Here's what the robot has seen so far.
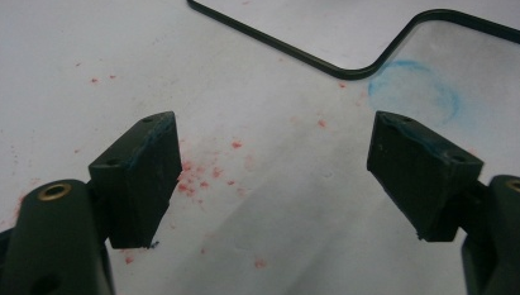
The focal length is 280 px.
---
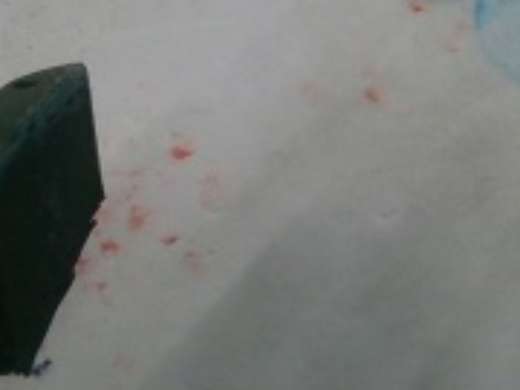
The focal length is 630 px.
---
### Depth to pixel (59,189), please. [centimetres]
Approx. 9.5 centimetres

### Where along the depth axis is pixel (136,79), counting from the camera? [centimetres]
Approx. 15.3 centimetres

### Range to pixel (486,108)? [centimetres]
Approx. 13.8 centimetres

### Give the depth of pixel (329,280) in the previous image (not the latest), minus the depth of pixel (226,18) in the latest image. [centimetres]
-5.2 centimetres

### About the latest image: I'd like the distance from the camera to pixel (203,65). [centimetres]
Approx. 15.3 centimetres

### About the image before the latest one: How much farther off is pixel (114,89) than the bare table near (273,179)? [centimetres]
Approx. 4.1 centimetres

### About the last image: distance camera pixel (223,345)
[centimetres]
Approx. 12.3 centimetres

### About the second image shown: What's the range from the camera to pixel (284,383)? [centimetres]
Approx. 11.9 centimetres

